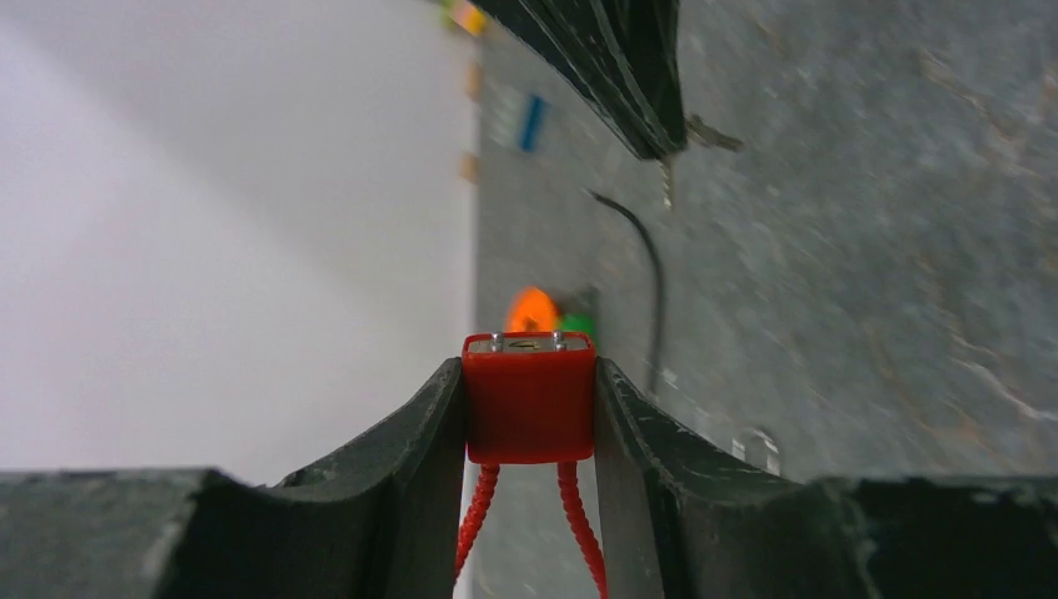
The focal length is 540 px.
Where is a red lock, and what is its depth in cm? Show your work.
Pixel: (527, 368)
Endpoints: (528, 332), (528, 463)
Size in the image = 463 − 332 = 131 px
Actual size ≈ 3.3 cm
Distance from the camera = focal length × actual size ÷ size in the image = 540 × 3.3 ÷ 131 = 13.6 cm
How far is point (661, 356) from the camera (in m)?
0.44
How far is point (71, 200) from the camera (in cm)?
56.7
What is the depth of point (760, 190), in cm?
37.7
